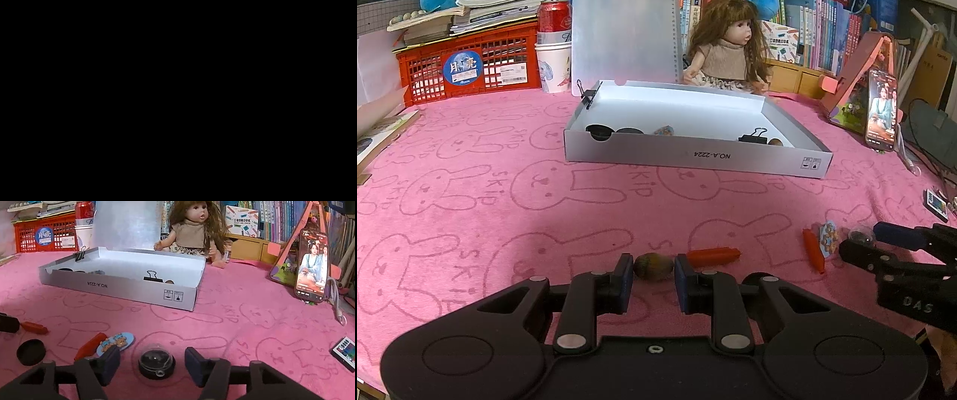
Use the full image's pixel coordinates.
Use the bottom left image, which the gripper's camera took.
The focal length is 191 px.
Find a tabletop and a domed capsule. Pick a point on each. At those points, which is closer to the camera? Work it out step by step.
Tabletop: at (246, 320), depth ≈ 24.9 cm
Domed capsule: at (155, 364), depth ≈ 15.6 cm
Compare the depths: 15.6 < 24.9
Closer to the camera: domed capsule
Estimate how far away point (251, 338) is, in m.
0.21
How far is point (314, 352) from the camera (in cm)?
17.6
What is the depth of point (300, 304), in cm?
30.7
